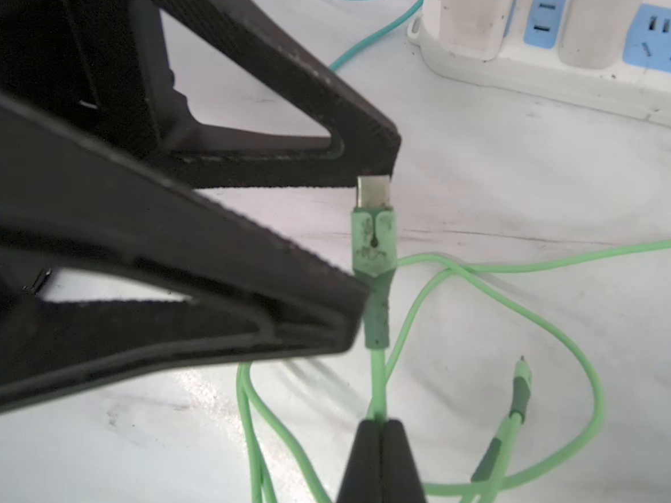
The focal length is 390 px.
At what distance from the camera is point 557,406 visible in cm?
17.6

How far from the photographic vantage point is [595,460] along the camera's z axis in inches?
6.65

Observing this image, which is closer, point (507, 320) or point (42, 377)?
point (42, 377)

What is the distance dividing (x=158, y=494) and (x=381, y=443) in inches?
7.09

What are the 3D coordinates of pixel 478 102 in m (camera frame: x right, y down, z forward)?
(0.084, -0.081, 0.212)

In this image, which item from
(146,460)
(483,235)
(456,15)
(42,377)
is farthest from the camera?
(146,460)

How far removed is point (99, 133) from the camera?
0.329 ft

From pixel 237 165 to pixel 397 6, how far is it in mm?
193

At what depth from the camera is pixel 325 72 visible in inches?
3.07

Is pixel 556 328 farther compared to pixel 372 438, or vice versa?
pixel 556 328

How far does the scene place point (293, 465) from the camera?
7.93 inches

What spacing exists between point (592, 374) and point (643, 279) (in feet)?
0.169

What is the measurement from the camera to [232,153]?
0.103 m

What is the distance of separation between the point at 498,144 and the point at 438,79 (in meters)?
0.053

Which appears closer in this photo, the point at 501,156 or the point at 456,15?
the point at 456,15

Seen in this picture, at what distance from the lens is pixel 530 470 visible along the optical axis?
0.175 metres

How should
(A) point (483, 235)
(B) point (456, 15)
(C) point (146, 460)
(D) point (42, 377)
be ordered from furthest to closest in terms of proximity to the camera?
1. (C) point (146, 460)
2. (A) point (483, 235)
3. (B) point (456, 15)
4. (D) point (42, 377)

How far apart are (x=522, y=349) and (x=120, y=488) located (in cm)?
21.7

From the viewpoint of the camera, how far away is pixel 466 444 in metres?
0.184

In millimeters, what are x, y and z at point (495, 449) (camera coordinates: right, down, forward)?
(76, 86, 177)

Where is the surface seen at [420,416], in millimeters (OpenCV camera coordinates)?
(43, 76, 191)

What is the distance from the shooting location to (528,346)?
184 mm

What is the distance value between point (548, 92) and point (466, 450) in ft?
0.583
